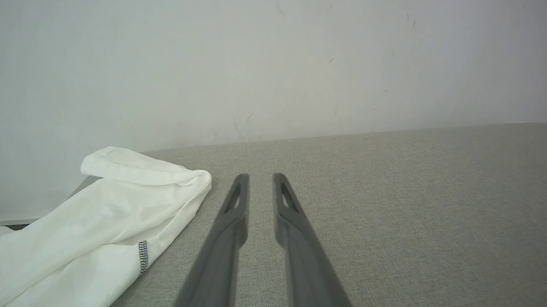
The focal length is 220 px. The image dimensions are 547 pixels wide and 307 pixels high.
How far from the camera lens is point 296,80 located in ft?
1.73

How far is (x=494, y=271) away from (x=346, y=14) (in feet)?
1.56

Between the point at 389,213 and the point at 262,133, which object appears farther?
the point at 262,133

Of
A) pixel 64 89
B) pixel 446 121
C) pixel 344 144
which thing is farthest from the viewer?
pixel 446 121

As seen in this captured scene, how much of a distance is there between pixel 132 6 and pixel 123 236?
43.1cm

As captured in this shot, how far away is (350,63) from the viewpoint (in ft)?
1.69

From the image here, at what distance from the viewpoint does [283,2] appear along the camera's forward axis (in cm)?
43.1

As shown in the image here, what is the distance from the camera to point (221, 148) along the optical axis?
17.19 inches

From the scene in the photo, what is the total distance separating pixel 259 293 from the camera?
204 mm

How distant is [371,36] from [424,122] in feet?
1.01

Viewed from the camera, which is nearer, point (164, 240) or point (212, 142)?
point (164, 240)

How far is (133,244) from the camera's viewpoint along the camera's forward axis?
0.25 meters

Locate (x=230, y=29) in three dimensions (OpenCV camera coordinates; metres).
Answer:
(-0.091, -0.258, 0.450)

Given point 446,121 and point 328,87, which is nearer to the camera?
point 328,87

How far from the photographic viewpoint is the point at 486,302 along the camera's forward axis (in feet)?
0.62

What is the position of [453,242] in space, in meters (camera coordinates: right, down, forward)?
(0.190, 0.094, 0.234)

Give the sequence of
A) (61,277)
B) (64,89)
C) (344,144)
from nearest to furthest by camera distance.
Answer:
1. (61,277)
2. (344,144)
3. (64,89)

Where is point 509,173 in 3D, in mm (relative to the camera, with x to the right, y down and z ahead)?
(354, 31, 325)

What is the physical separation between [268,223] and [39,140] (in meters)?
0.69

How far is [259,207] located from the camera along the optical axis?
11.25 inches

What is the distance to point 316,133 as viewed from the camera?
617 mm

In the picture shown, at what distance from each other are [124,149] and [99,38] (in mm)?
278

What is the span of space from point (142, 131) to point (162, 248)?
42.6cm
